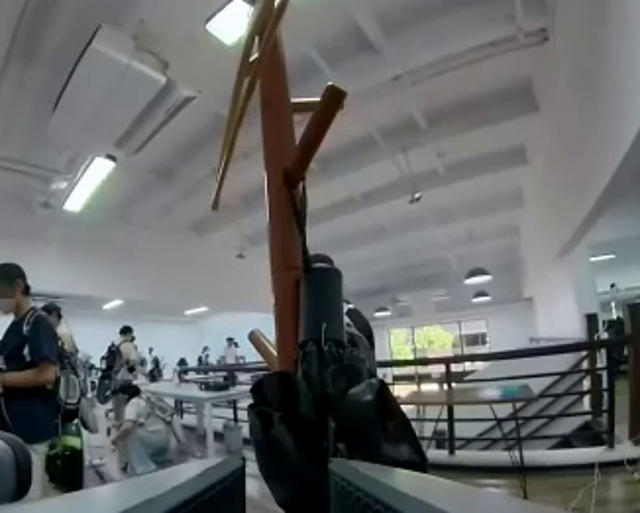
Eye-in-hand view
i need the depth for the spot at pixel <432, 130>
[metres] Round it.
3.26 metres
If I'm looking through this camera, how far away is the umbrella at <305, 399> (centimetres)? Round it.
15 centimetres
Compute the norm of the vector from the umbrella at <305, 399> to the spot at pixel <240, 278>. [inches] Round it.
184 inches
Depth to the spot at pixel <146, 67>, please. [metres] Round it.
1.45 metres
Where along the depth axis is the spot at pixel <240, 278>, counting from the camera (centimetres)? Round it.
465 centimetres
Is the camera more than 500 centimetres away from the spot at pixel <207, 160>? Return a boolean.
false
